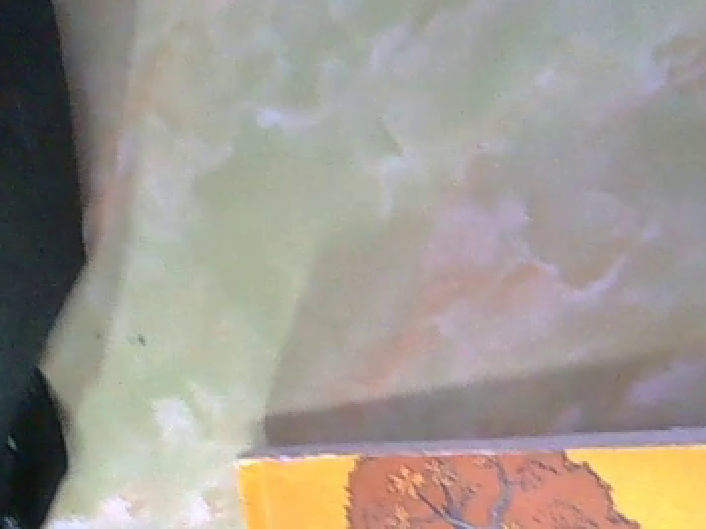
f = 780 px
The actual distance between the spot at <456, 414> and the spot at <128, 283> is close to ten centimetres.
From where the picture was taken, the spot at <128, 283> is about twenty-two centimetres away.
The range from the camera to the spot at <472, 428> is eighteen centimetres.
The spot at <434, 323> lies at roughly nineteen centimetres from the camera.
